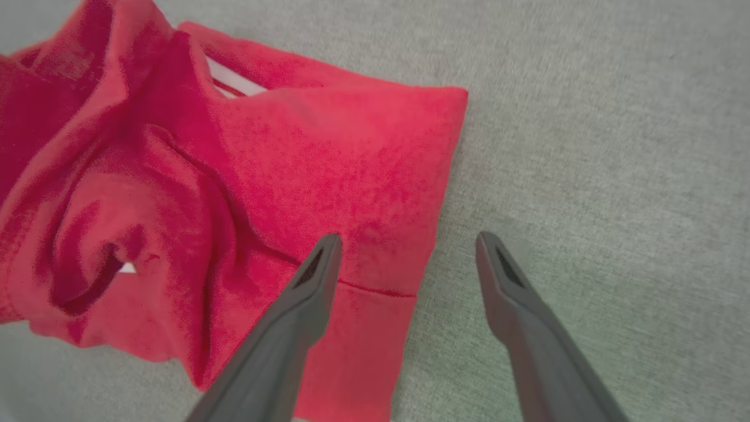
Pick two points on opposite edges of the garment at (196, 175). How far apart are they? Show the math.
Actual size ≈ 17.7 cm
Opposite edges: (146, 358), (234, 39)
Apparent size = sqrt((234 - 146)^2 + (358 - 39)^2) = 331 px
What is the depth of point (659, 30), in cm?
17.8
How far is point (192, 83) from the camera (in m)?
0.157
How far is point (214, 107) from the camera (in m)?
0.152
